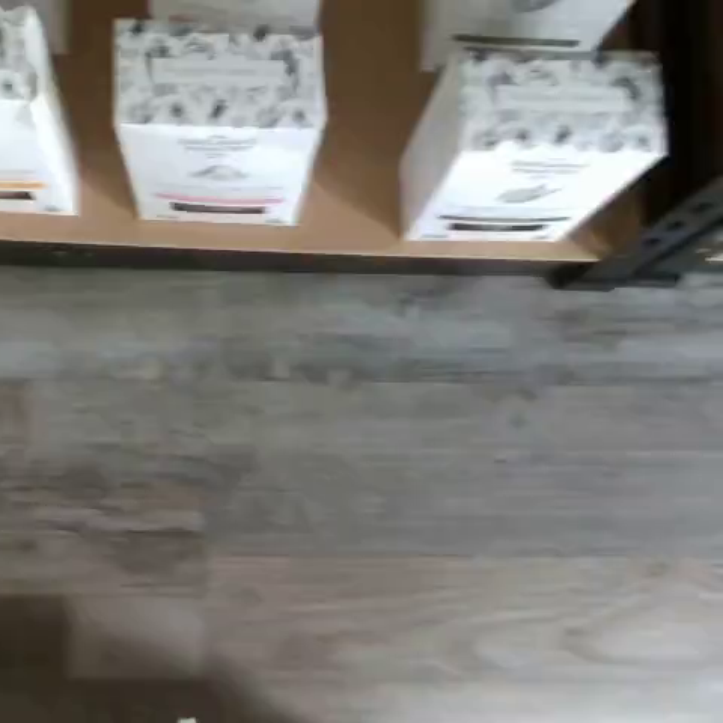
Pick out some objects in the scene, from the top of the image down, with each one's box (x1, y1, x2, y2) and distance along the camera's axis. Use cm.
white patterned box: [114, 21, 327, 226], 53.1 cm
white patterned box: [401, 50, 667, 241], 53.3 cm

